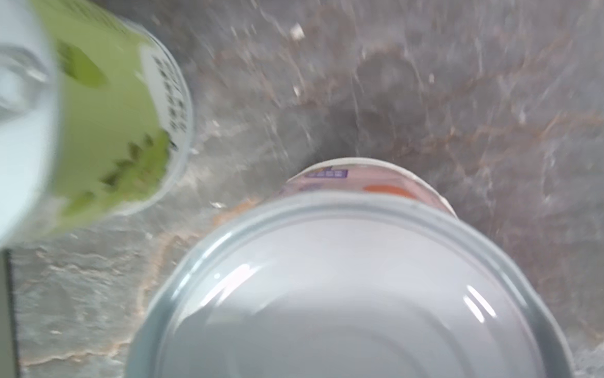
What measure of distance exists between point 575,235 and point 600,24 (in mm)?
74

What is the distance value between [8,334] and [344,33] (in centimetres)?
18.6

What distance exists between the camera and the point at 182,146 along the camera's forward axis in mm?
142

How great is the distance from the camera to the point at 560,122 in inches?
4.64

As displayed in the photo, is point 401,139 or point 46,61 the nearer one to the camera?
point 46,61

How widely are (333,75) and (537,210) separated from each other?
0.092 metres

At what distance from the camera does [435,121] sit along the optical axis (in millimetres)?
127

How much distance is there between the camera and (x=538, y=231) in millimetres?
124

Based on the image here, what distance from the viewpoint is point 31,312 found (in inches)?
6.71

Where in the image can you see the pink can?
(352, 334)

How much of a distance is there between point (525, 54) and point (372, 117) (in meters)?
0.061

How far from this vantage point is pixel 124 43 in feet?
0.383

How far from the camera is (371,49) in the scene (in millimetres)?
128

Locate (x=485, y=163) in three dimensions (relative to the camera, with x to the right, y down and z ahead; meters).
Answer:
(0.071, -0.009, 0.125)

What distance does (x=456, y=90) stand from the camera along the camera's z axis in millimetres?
124

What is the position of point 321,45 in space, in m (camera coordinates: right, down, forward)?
(0.008, -0.052, 0.132)

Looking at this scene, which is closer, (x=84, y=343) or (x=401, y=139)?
(x=401, y=139)

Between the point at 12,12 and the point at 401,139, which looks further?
the point at 401,139
